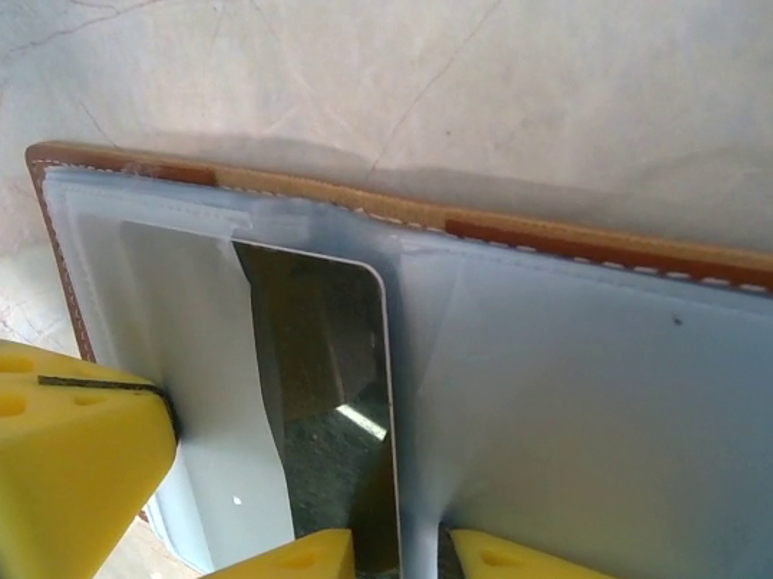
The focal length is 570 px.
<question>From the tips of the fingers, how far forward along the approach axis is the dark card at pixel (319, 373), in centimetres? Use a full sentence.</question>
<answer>Counting only the direction the gripper points, the dark card at pixel (319, 373) is ahead of the jaw tips by 0.6 centimetres.</answer>
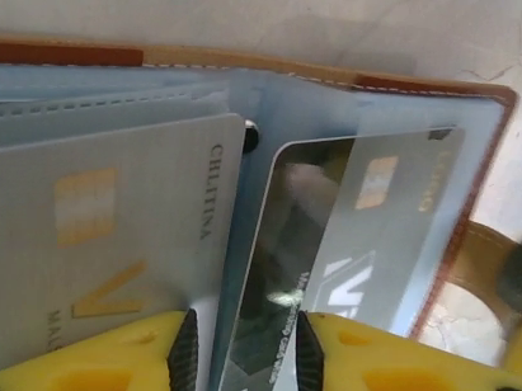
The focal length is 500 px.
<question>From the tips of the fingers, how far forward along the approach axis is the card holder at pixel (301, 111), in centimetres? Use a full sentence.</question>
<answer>Counting only the direction the gripper points, the card holder at pixel (301, 111) is ahead of the jaw tips by 0.8 centimetres.</answer>
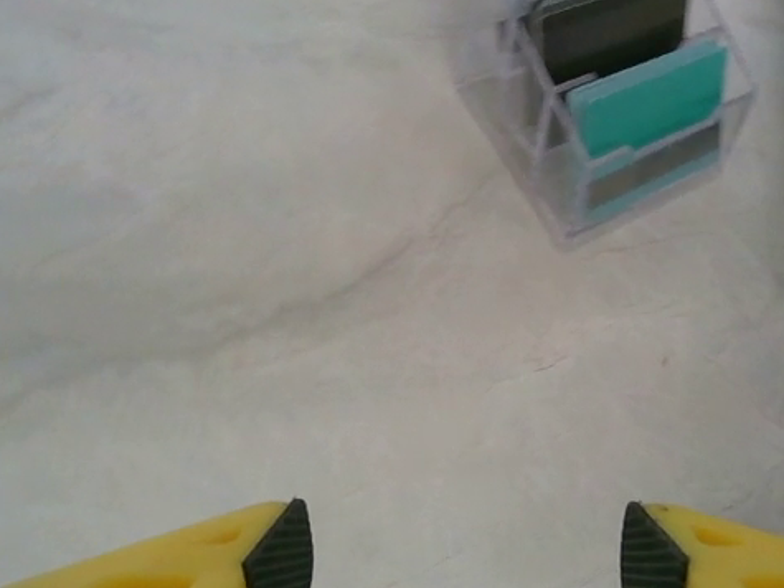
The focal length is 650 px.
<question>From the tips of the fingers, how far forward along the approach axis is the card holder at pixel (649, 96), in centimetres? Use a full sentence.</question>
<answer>Counting only the direction the gripper points, the card holder at pixel (649, 96) is ahead of the jaw tips by 21.2 centimetres.</answer>
